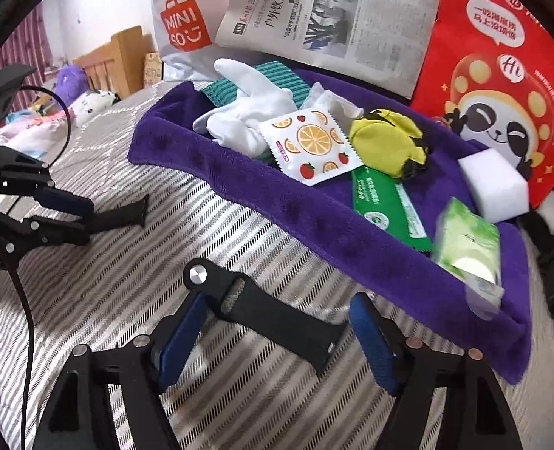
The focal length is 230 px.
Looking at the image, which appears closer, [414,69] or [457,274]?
[457,274]

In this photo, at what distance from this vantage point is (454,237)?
0.375ft

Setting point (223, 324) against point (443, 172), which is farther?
point (443, 172)

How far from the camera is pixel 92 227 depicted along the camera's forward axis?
5.62 inches

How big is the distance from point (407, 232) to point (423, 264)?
44mm

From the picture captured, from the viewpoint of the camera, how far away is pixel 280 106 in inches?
6.89

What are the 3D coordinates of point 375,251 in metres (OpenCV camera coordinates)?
(0.049, 0.013, 0.108)

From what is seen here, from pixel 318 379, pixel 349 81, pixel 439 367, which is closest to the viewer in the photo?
pixel 439 367

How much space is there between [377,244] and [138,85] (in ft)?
3.10

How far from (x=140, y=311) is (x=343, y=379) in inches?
4.59

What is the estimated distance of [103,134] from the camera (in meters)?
0.24

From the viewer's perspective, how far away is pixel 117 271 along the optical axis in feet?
0.41

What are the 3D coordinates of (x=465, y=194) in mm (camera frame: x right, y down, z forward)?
(186, -32, 173)

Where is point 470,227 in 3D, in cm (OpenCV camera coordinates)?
(13.1, 0.0, 11.7)

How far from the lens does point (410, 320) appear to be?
11.1cm

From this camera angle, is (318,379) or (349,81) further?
(349,81)

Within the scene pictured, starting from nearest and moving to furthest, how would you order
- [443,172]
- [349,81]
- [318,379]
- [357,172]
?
1. [318,379]
2. [357,172]
3. [443,172]
4. [349,81]

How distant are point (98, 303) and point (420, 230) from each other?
218 millimetres

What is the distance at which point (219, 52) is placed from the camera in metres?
0.28

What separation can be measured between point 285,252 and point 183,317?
2.81 inches

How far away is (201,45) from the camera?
10.27 inches

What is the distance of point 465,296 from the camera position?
0.08 m
